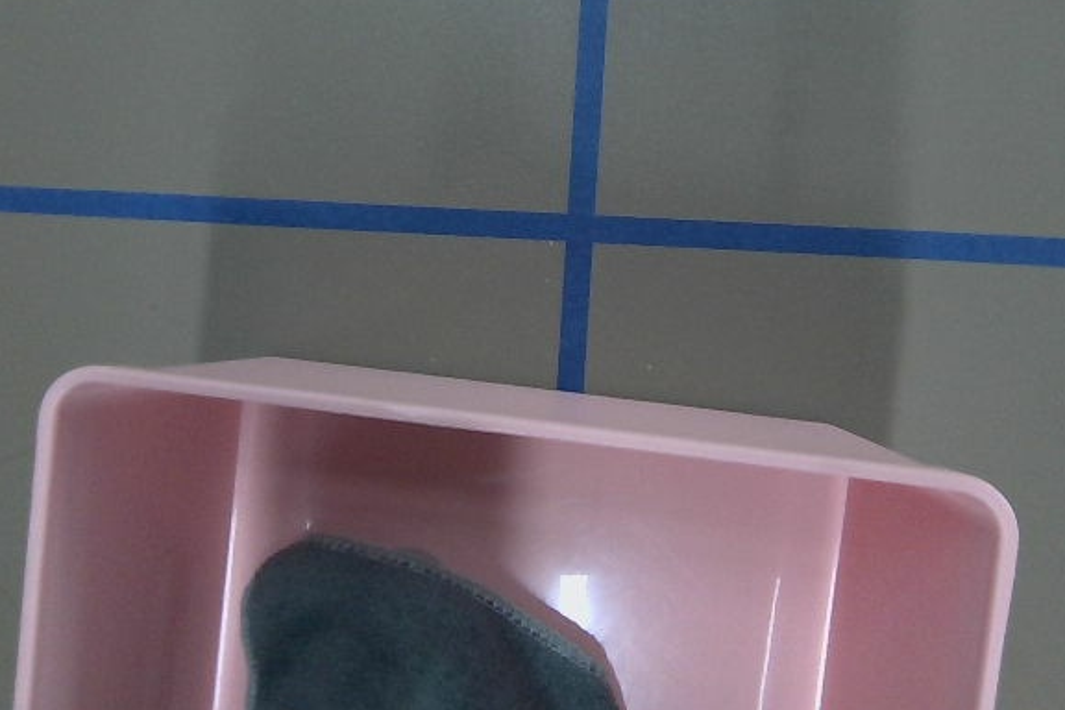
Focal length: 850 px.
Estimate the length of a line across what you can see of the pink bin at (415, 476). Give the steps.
Actual size ≈ 24.7 cm
Opposite edges: (32, 537), (1016, 537)
Size in pixels = 1016 - 32 = 984 px
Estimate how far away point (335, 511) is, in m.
0.318
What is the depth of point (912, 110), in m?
0.301
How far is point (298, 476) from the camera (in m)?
0.318
